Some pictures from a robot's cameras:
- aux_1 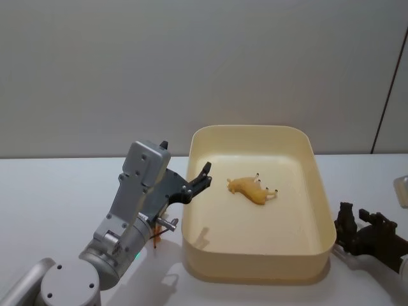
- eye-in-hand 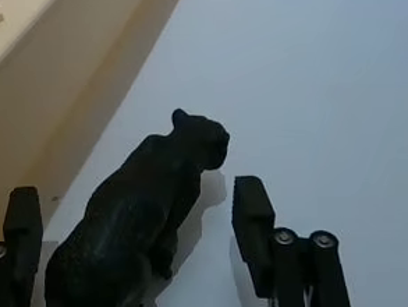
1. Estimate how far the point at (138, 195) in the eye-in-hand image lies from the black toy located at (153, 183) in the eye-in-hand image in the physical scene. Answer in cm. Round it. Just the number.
1
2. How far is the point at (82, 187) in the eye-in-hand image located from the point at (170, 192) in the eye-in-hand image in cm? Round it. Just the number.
6
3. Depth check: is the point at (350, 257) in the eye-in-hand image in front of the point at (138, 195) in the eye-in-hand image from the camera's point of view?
No.
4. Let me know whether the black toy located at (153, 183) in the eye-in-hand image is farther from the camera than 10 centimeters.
Yes.
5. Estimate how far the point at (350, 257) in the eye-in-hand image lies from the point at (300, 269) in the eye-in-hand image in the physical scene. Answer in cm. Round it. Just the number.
6
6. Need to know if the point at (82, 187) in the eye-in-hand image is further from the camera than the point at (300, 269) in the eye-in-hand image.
Yes.
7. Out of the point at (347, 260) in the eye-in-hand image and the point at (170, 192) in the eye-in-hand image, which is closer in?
point at (170, 192) in the eye-in-hand image
